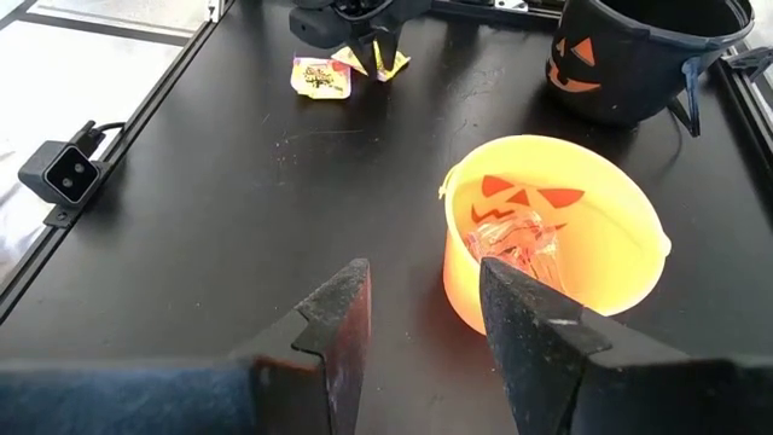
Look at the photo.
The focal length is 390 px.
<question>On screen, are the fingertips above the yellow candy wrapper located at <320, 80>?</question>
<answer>No.</answer>
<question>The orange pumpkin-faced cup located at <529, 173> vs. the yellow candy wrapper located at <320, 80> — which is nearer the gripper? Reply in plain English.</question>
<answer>That's the orange pumpkin-faced cup.</answer>
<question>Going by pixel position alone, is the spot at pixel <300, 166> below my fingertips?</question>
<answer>No.</answer>
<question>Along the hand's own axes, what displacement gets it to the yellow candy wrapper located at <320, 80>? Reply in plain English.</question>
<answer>In the tool frame, the offset from the fingertips to the yellow candy wrapper located at <320, 80> is 0.092 m to the left, 0.042 m up and 0.417 m forward.</answer>
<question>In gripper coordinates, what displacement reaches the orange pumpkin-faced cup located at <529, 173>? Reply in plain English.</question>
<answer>It's 0.108 m to the right, 0.026 m down and 0.222 m forward.</answer>
